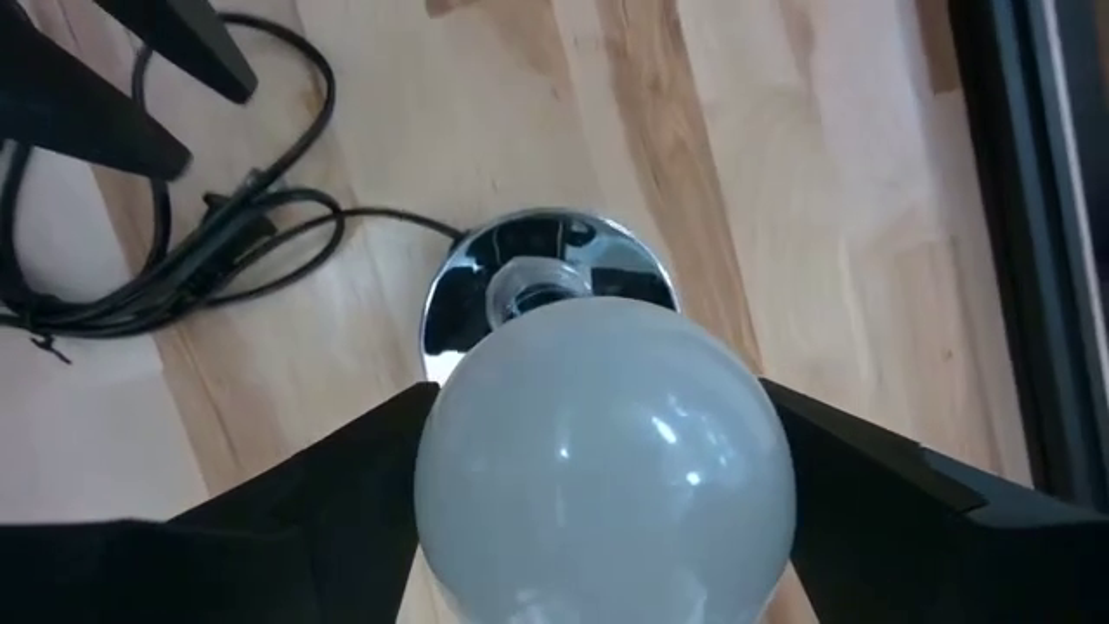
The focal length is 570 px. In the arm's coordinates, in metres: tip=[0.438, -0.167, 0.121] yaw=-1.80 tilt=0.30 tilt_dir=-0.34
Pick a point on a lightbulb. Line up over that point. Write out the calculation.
Lightbulb: at (605, 455)
Spot straight below the gripper: (606, 405)
Error right in the picture ~ -0.005 m
Error up in the picture ~ 0.002 m
Picture right, in the arm's axes = (cos(yaw), sin(yaw)) = (cos(-1.80), sin(-1.80)) = (-0.227, -0.974)
Picture up, in the arm's axes = (-sin(yaw), cos(yaw)) = (0.974, -0.227)
Move = error right * picture right + error up * picture up = -0.005 * (-0.227, -0.974) + 0.002 * (0.974, -0.227) = (0.003, 0.004) m
Target = tip + move = (0.438, -0.167) + (0.003, 0.004) = (0.441, -0.163) m
Distance to move = sqrt(0.003**2 + 0.004**2) = 0.005 m
Lined up before the move (within 0.02 m)? 0.005 < 0.02, so yes
